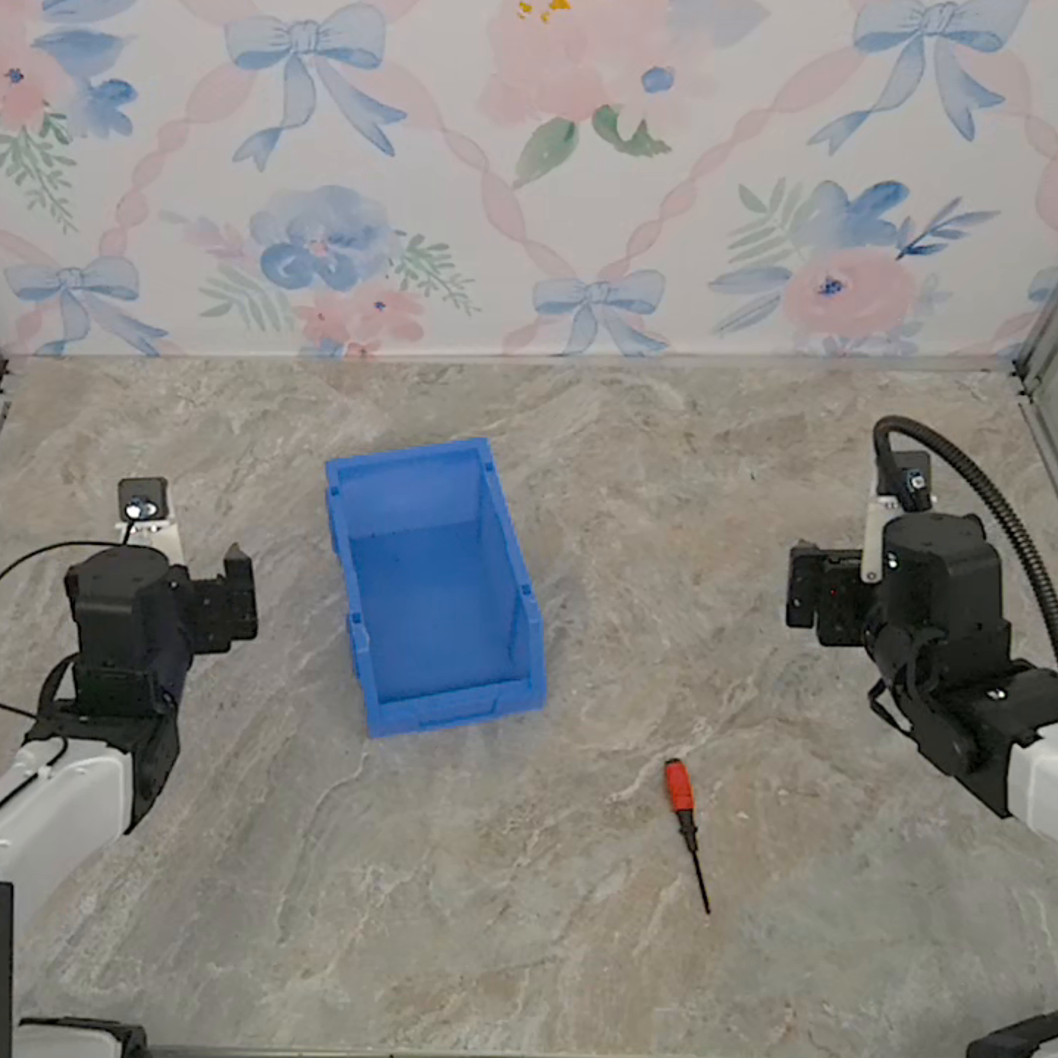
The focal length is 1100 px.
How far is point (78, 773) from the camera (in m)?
0.60
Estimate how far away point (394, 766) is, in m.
0.93
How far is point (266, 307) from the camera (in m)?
1.21
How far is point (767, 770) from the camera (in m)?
0.93
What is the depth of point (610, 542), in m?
1.08
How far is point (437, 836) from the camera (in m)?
0.90
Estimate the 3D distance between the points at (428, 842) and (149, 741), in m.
0.30
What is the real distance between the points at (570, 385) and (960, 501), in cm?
41.5
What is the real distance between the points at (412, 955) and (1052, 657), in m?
0.63
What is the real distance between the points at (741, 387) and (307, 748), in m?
0.61
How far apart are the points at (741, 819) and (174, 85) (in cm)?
81.5
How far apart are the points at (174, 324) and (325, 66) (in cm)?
36.3
